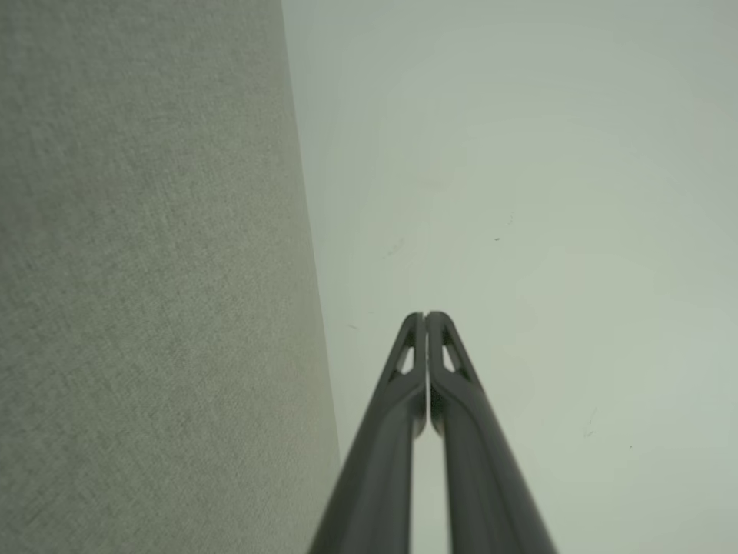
<question>Along the viewing direction, how far away is the spot at pixel [61, 37]?</question>
<answer>Its depth is about 12.5 cm.</answer>
<question>From the camera's point of view, is the spot at pixel [27, 107] or the spot at pixel [211, 460] farther away?</question>
<answer>The spot at pixel [211, 460], I'd say.</answer>
<question>Which one's nearer, the spot at pixel [114, 182] or the spot at pixel [363, 266]?</question>
<answer>The spot at pixel [114, 182].</answer>
<question>Estimate the distance between the camera and the spot at pixel [64, 505].</question>
<answer>Looks like 13.7 cm.</answer>
<question>How much distance separates the camera from the spot at pixel [41, 88]?</question>
<answer>The camera is 12.0 cm from the spot at pixel [41, 88].</answer>
